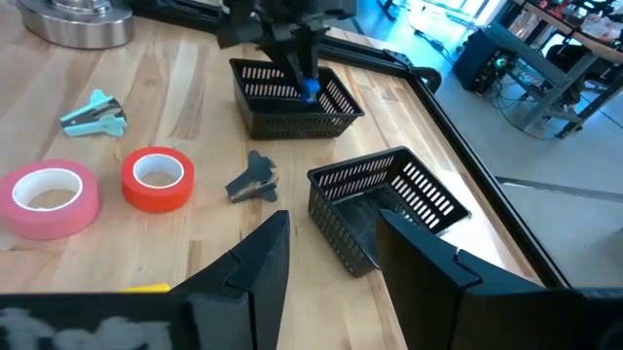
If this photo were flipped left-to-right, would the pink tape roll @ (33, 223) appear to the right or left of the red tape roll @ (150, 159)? right
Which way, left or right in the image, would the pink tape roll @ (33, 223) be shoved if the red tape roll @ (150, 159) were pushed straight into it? left
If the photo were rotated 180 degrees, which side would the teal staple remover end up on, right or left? right
